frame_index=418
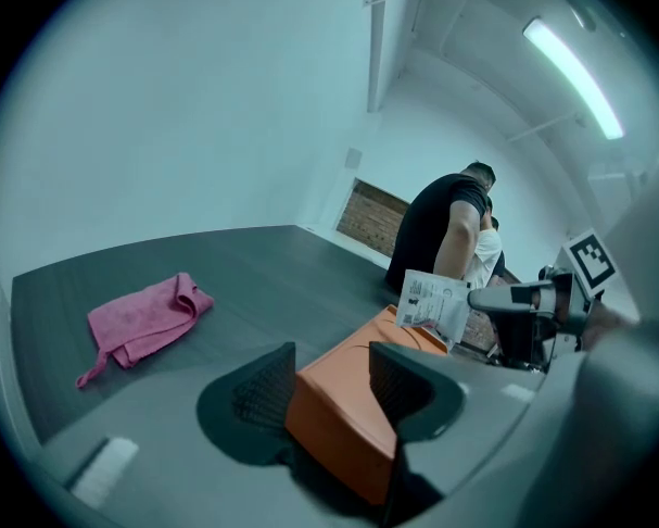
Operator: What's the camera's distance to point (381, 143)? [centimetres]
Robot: Approximately 145.8 cm.
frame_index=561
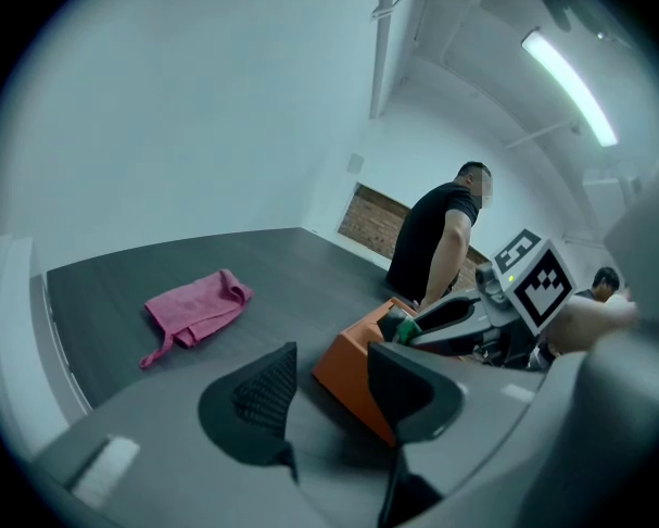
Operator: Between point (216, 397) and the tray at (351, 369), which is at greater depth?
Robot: The more distant is the tray at (351, 369).
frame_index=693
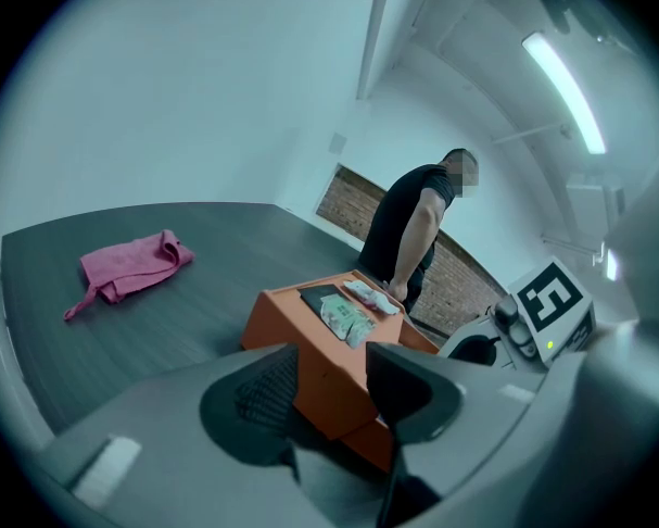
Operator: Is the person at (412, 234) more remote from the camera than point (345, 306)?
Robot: Yes.
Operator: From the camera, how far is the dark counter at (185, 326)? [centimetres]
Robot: Maybe 13.6 cm.
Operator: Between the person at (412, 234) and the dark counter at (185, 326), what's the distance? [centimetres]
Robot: It comes to 58.1 cm.
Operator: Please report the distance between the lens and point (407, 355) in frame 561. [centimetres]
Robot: Estimated at 6.6 cm.
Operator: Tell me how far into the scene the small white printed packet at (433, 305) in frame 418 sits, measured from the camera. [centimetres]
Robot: Estimated at 20.4 cm.
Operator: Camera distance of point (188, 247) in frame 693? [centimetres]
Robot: Somewhere near 24.1 cm.
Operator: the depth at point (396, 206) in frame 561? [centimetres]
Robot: Somewhere near 181.1 cm.
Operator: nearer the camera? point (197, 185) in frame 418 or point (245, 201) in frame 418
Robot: Point (197, 185) in frame 418, by the look of it.
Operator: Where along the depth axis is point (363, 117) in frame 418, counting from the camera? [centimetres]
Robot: Roughly 129.3 cm.
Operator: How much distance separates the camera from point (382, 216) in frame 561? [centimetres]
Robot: It's 187.3 cm away.
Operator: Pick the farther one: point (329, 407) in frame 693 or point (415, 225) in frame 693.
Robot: Point (415, 225) in frame 693.
